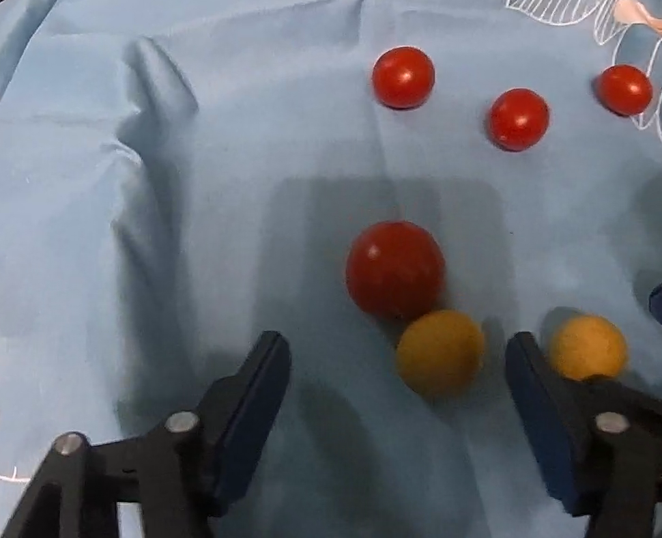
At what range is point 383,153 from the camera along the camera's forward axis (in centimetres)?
16.3

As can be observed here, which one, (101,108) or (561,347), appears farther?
(101,108)

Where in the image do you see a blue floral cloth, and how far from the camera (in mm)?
(266,26), 170 mm

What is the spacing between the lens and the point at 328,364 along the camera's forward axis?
13.0 centimetres

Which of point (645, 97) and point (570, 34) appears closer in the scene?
point (645, 97)

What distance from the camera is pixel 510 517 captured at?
0.105 metres

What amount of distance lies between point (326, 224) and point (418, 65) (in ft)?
0.255

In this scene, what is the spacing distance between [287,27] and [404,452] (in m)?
0.180

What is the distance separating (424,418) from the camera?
121 millimetres

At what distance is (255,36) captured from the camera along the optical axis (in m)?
0.171

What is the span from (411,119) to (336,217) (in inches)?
2.28

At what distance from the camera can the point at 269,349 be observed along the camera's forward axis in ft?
0.345

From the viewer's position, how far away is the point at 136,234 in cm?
12.3

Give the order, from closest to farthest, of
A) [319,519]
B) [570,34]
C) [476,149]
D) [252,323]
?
[319,519] < [252,323] < [476,149] < [570,34]

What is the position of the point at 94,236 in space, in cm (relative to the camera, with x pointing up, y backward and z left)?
(0.9, -12.1, 7.8)

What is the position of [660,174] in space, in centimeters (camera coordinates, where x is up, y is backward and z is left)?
(4.4, -15.2, -15.7)

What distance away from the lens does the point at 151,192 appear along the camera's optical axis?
0.134 metres

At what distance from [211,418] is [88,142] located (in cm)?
11.3
